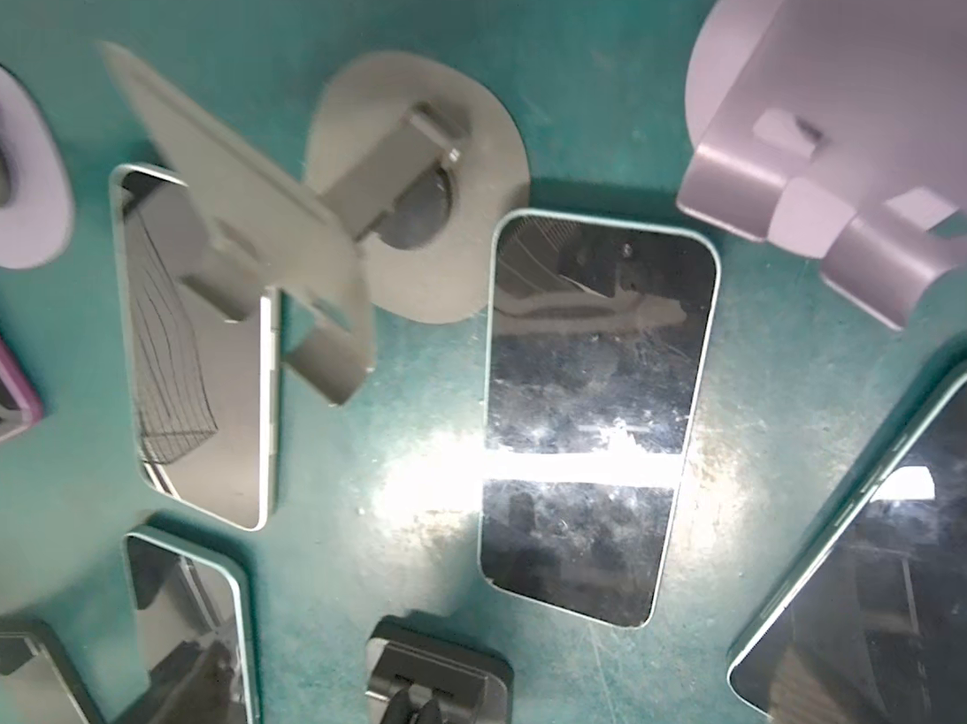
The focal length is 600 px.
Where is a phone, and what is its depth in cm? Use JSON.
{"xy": [602, 293], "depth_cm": 20.2}
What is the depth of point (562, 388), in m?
0.218
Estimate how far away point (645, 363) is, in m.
0.205
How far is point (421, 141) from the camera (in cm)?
18.8
